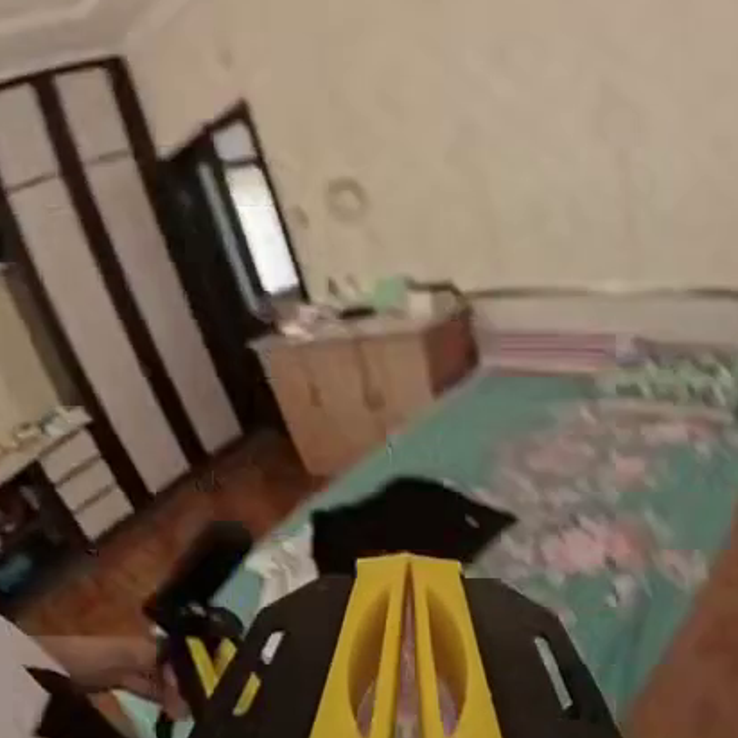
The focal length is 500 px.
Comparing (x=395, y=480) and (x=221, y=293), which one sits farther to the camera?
(x=221, y=293)

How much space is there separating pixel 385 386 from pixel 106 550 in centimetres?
241.8

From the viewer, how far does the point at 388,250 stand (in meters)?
2.95

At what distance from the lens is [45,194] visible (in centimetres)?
329.8

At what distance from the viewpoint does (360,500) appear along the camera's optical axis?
1.68 metres

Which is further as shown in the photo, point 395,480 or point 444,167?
point 444,167

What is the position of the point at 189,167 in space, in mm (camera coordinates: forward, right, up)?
(3666, -1287, 1563)

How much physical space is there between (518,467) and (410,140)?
5.967 feet

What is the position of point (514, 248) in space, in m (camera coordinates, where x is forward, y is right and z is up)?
(2.462, 0.686, 0.613)

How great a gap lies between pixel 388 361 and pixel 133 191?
8.715 ft

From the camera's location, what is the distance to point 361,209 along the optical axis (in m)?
2.96

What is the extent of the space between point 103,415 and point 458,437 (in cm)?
275.0

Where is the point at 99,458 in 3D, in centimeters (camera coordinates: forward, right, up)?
(340.8, -198.2, -53.0)

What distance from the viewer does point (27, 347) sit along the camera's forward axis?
140.40 inches

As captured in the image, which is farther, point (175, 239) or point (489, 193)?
point (175, 239)

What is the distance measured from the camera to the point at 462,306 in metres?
2.66

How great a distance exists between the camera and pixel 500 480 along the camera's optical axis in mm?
1584

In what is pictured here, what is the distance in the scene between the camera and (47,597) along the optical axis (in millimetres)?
2880

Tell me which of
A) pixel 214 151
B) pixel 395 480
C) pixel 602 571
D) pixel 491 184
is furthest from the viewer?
pixel 214 151

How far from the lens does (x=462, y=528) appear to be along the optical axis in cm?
137.1

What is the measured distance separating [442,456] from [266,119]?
2488 mm

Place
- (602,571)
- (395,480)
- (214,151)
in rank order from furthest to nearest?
(214,151), (395,480), (602,571)

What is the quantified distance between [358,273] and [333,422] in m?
0.92
